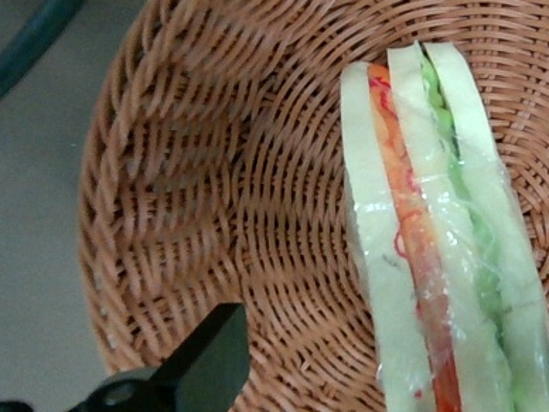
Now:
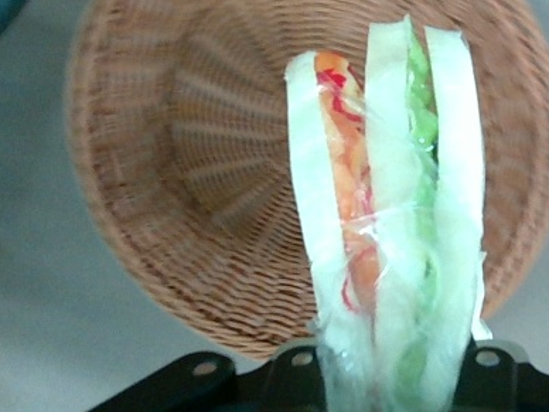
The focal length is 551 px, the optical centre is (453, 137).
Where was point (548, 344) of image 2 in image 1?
out of view
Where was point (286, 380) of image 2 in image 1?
on the gripper
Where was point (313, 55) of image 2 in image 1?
moved
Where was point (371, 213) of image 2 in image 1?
moved
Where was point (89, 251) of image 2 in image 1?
[25, 243]
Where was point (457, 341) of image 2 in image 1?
moved
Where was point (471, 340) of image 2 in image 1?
on the gripper
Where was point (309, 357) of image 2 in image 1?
on the gripper
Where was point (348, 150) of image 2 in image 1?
moved
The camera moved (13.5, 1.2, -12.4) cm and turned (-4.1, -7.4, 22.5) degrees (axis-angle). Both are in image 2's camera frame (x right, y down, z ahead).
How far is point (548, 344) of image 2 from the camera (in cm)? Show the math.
Same point in image 1: out of view, so can't triangulate
Depth by eye: about 39.6 cm
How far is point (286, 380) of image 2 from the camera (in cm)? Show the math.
Same point in image 1: it moves with the camera, so can't triangulate
Depth by eye: about 10.9 cm
